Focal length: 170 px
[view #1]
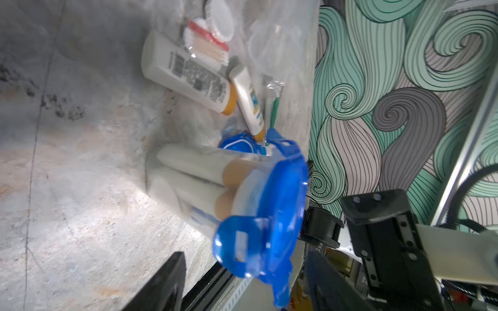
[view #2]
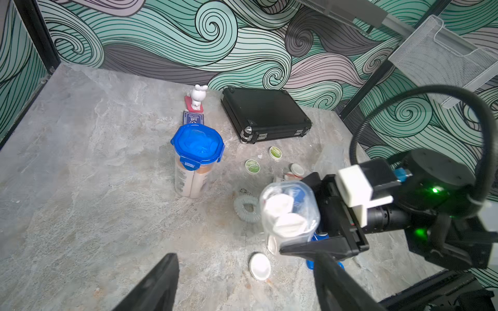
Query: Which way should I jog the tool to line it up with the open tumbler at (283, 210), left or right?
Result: right
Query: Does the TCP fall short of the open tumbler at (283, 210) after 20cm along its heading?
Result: Nope
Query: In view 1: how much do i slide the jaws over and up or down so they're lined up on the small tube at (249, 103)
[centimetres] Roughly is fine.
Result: right: 1 / up: 4
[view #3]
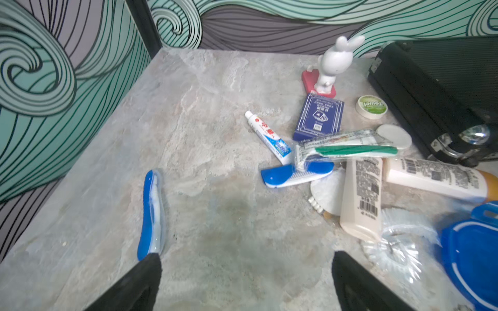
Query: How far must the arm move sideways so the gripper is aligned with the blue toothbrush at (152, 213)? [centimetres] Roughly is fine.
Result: left: 11
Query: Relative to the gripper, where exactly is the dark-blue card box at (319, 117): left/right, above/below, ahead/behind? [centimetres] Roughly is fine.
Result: right: 11 / up: 2 / forward: 20
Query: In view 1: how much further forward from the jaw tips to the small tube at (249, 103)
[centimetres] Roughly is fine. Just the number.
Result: 21
